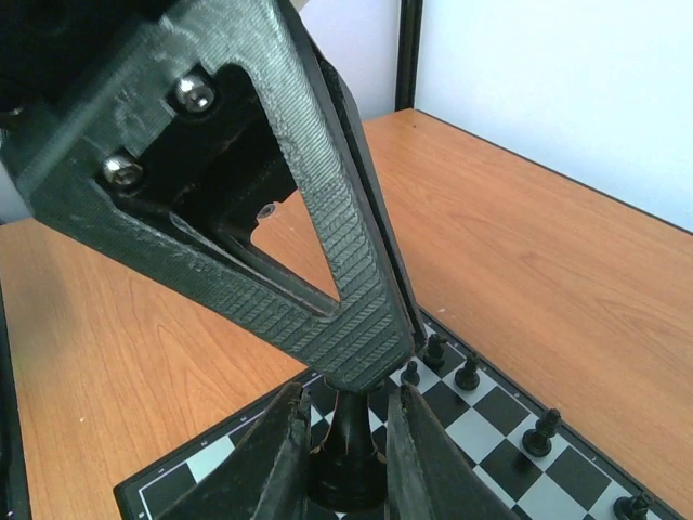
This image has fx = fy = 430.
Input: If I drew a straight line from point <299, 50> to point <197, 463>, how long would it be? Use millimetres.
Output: 298 millimetres
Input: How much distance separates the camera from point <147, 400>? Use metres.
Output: 0.348 metres
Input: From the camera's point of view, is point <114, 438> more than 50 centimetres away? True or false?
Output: false
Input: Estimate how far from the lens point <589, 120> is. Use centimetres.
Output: 60.9 centimetres
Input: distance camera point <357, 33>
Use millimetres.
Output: 756 millimetres
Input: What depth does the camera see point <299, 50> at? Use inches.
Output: 3.0 inches
